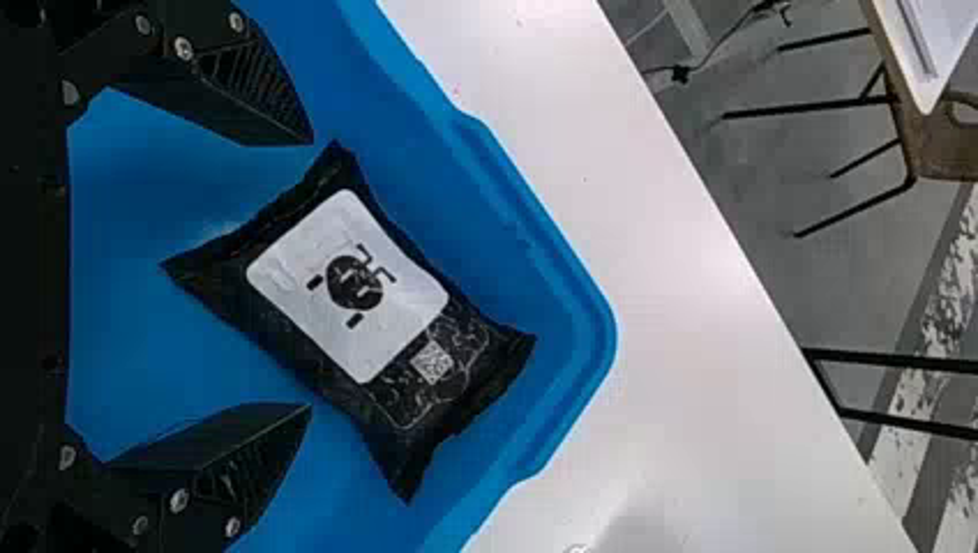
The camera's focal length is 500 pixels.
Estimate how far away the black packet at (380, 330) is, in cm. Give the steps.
Real size ≈ 12.1 cm
Edge pixels: (259, 214), (471, 417)
Size in pixels = √((471 − 259)² + (417 − 214)²) = 294 px
Depth = focal length × real size / size in pixels = 500 × 12.1 / 294 = 20.6 cm
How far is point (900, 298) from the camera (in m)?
2.22
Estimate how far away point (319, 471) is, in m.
0.22
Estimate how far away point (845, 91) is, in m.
2.07
